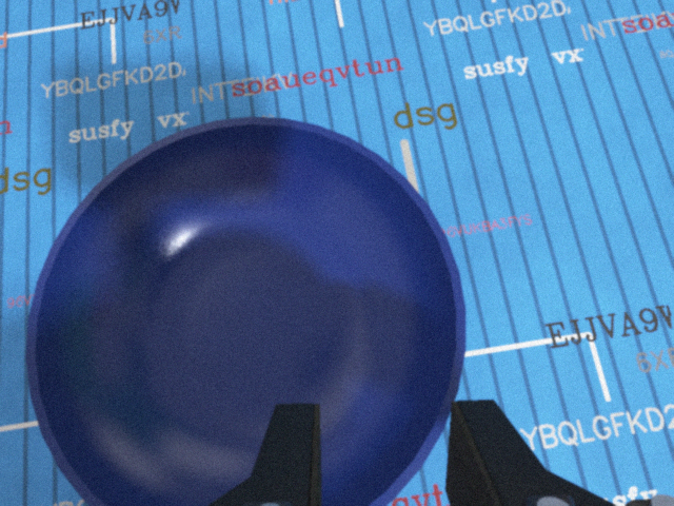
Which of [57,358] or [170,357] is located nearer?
[57,358]

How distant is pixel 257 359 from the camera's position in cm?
17.2

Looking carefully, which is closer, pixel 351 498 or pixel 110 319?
pixel 351 498

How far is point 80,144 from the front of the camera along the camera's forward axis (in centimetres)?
20.1

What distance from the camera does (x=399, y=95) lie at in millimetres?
200

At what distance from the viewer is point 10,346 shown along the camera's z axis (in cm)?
18.1

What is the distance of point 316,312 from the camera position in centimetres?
17.5

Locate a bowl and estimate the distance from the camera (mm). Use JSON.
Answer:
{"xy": [244, 317], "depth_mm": 176}

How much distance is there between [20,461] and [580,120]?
25.4cm

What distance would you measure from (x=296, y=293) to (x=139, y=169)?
0.071 metres

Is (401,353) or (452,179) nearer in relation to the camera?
(401,353)

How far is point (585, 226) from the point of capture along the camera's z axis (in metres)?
0.183

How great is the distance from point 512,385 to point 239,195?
0.407ft

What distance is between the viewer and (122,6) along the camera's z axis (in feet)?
0.713

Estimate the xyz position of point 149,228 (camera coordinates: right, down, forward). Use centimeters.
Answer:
(-7.0, -0.9, 17.5)

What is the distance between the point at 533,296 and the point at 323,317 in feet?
0.262

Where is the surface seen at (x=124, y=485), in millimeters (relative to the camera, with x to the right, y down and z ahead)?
(-65, 71, 144)

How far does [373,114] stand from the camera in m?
0.199
